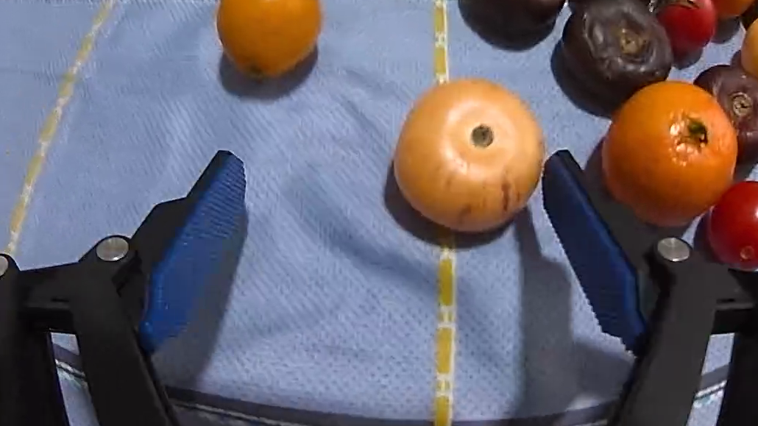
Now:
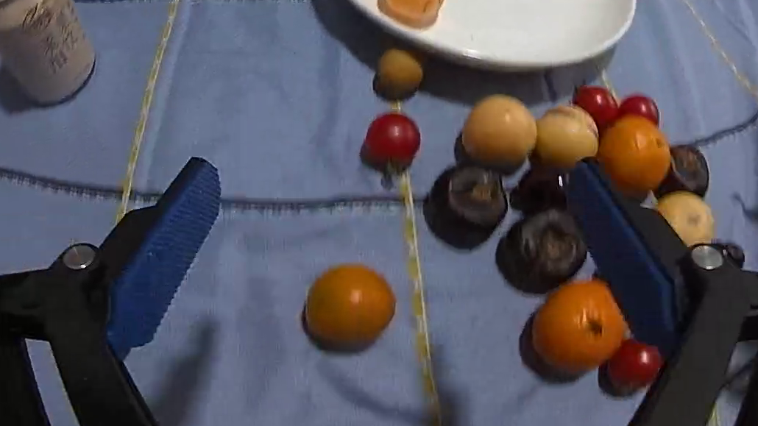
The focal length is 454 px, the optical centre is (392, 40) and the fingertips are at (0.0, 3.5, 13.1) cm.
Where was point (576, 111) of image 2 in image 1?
out of view
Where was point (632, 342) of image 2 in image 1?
[745, 185]
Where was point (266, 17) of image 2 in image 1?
out of view
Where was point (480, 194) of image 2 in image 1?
out of view
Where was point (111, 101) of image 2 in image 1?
out of view
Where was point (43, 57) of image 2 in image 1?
out of view
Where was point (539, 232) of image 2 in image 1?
[609, 22]
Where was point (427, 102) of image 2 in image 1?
out of view
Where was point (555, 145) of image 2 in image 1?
out of view
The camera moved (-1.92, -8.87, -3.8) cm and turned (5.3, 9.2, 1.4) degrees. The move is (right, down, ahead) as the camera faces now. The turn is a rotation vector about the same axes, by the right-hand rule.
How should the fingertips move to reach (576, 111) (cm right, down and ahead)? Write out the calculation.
In image 1: out of view, so can't triangulate
Depth by eye ~ 24.3 cm
Right of the camera ~ 10.6 cm
Down from the camera ~ 4.1 cm
Offset = (right, down, depth) - fingertips = (10.6, 4.1, 24.3) - (0.0, 3.5, 13.1) = (10.6, 0.6, 11.2) cm
Between the fingers? no
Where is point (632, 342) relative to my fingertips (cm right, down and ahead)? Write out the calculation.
In image 1: (745, 185)
Lens distortion: too large to triangulate
Depth by eye ~ 15.6 cm
Right of the camera ~ 11.3 cm
Down from the camera ~ 14.2 cm
Offset = (right, down, depth) - fingertips = (11.3, 14.2, 15.6) - (0.0, 3.5, 13.1) = (11.3, 10.7, 2.5) cm
Between the fingers? no
